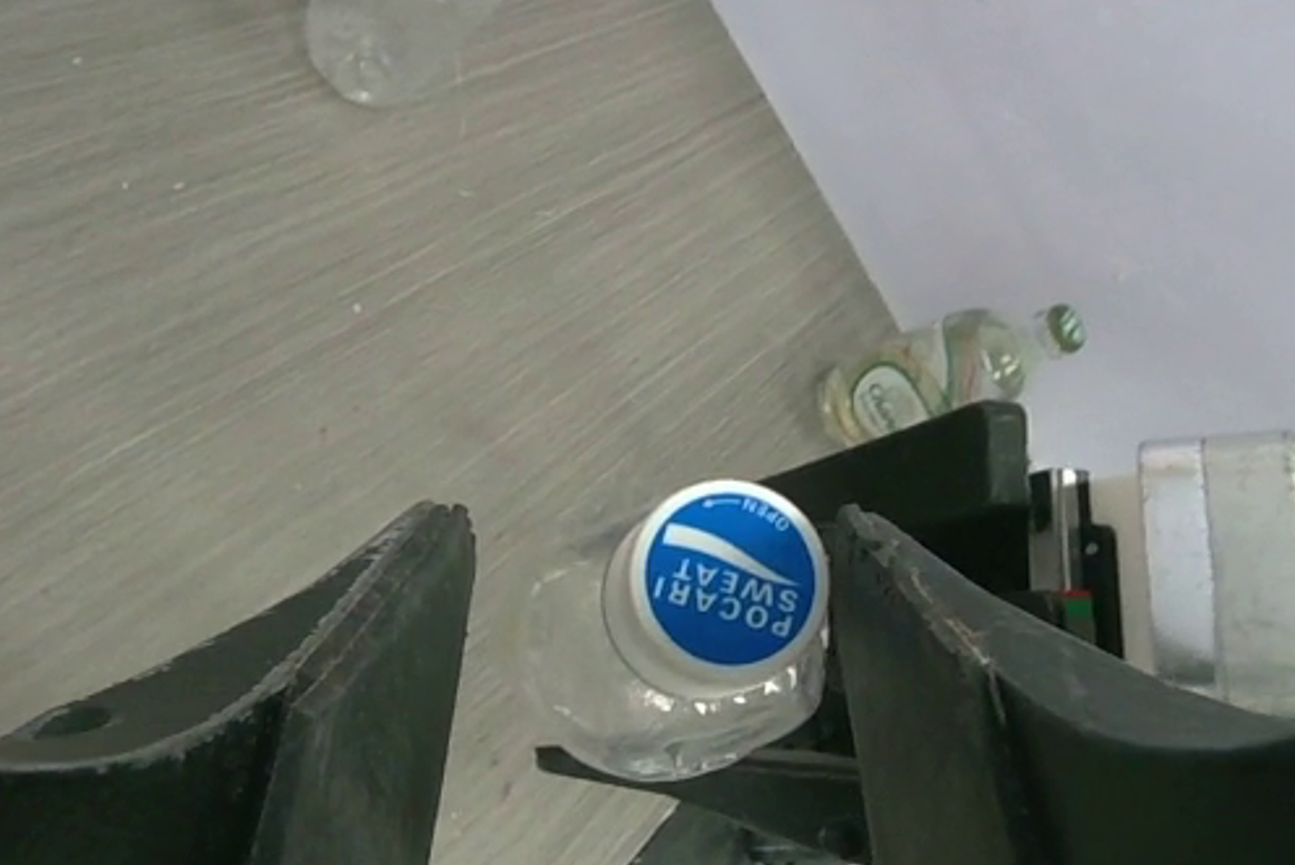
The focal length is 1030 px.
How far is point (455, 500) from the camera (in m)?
0.483
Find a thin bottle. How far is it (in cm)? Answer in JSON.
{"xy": [975, 356], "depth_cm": 58.5}
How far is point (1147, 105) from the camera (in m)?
0.632
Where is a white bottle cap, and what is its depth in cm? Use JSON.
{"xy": [714, 591], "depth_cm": 14.4}
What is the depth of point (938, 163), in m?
0.724
